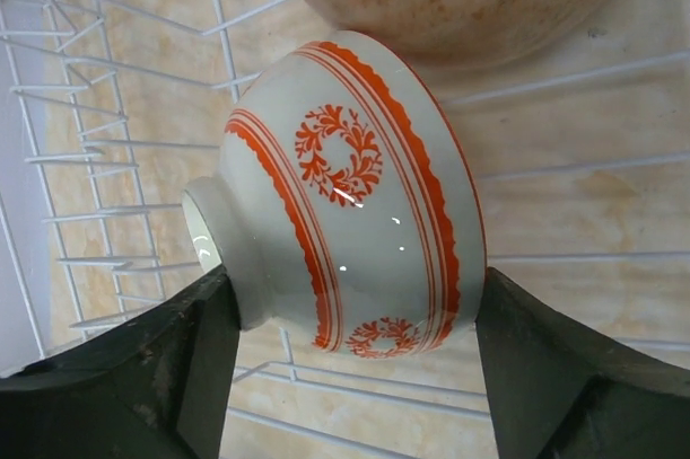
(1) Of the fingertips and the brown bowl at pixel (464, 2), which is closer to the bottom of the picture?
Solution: the fingertips
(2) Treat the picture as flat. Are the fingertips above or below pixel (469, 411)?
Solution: above
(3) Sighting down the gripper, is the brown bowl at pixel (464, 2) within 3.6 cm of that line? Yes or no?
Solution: no
